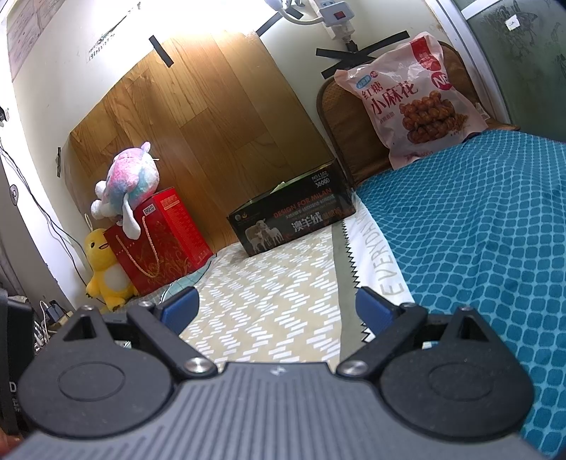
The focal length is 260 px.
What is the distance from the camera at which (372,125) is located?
1.484 ft

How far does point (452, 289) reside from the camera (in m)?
0.137

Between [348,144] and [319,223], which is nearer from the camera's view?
[319,223]

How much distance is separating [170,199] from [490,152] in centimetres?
58.8

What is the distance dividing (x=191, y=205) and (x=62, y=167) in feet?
1.583

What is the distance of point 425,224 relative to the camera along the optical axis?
0.225m

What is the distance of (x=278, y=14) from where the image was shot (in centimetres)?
41.6

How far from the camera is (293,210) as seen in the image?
391 mm

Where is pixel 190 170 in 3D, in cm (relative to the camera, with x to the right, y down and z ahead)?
(-18.9, -12.3, 55.0)

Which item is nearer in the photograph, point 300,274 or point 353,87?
point 300,274

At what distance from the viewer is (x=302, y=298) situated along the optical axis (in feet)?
0.772

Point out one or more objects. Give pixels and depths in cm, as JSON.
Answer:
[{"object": "pink snack bag", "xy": [410, 103], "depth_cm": 36.2}, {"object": "teal blanket", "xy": [477, 230], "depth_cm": 16.2}, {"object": "wood-grain board", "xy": [212, 124], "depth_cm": 50.8}]

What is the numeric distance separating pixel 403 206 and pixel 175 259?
1.439 feet

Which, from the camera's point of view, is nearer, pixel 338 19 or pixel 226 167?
pixel 338 19

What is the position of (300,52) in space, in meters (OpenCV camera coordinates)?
(0.049, -0.350, 0.448)

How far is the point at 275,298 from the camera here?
0.261 m

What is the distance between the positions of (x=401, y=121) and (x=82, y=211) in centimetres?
84.1

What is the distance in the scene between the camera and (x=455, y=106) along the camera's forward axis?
0.335m
